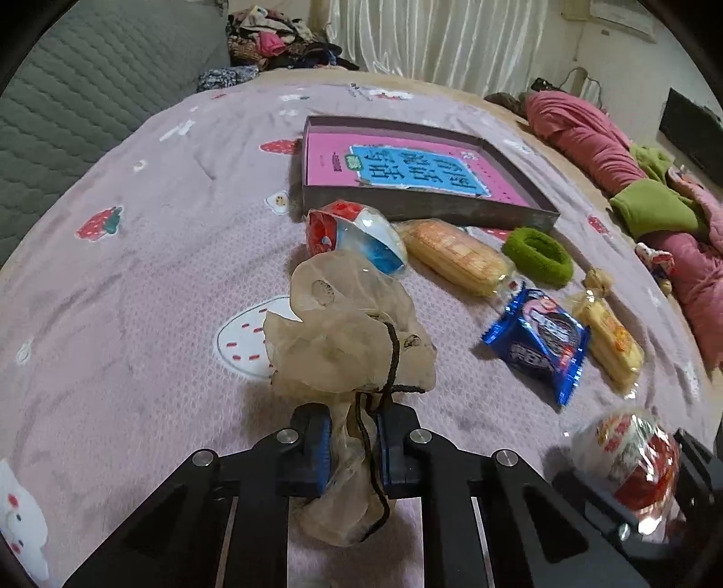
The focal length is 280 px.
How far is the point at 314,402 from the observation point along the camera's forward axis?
0.091 metres

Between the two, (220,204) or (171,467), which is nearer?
(171,467)

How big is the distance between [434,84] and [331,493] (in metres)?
1.701

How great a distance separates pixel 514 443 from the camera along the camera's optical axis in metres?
0.127

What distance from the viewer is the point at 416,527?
101 mm

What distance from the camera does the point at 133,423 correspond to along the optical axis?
0.110 m

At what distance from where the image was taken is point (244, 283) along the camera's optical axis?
17.9cm

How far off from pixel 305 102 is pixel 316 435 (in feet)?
2.053

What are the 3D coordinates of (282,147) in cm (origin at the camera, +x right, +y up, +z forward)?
(-10.4, 22.5, 33.2)

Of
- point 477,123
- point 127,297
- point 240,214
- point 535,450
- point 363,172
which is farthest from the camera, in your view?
point 477,123

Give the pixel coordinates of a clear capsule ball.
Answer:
(356, 238)

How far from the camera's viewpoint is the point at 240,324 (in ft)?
0.519

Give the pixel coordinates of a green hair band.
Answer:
[537, 256]

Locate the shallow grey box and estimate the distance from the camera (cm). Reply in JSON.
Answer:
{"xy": [429, 210], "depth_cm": 25.6}

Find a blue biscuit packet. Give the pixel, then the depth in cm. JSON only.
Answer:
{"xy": [537, 346], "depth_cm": 14.6}

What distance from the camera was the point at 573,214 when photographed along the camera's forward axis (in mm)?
334

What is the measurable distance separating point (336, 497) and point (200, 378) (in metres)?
0.103

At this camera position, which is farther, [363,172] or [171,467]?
[363,172]

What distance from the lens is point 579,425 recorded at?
0.132 metres

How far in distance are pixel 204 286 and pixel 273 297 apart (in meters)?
0.053

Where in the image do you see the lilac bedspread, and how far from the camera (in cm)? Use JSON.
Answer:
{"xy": [135, 281], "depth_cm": 16.8}

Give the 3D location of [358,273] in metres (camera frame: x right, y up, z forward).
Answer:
(0.000, 0.014, 0.105)

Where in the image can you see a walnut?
(598, 279)
